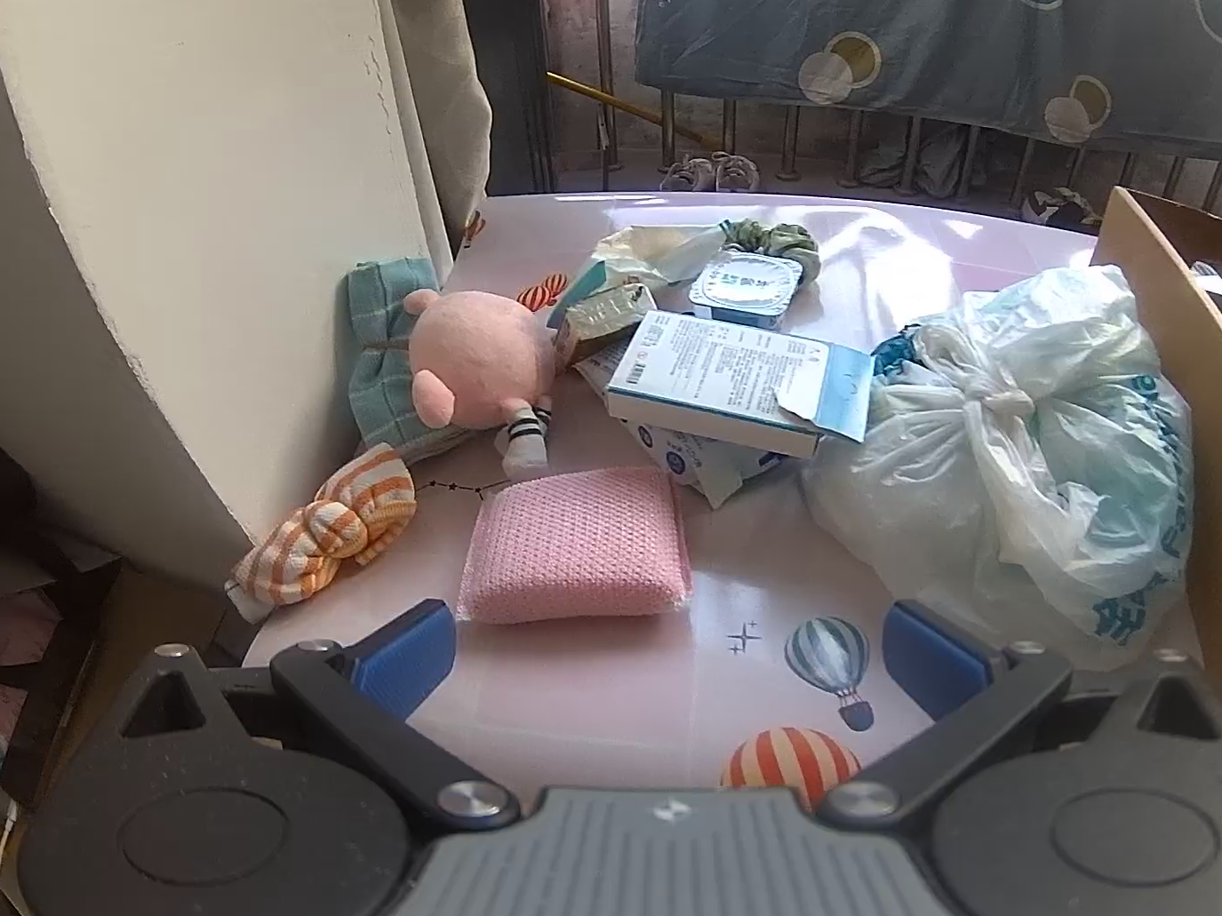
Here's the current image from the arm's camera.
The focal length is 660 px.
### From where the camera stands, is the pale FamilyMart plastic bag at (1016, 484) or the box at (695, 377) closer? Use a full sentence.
In the comparison between the pale FamilyMart plastic bag at (1016, 484) and the box at (695, 377), the closer to the camera is the pale FamilyMart plastic bag.

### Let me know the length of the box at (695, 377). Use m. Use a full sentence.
The length of the box at (695, 377) is about 0.134 m.

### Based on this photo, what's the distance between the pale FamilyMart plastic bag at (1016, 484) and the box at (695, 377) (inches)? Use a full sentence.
Between the pale FamilyMart plastic bag at (1016, 484) and the box at (695, 377), the distance is 6.8 in.

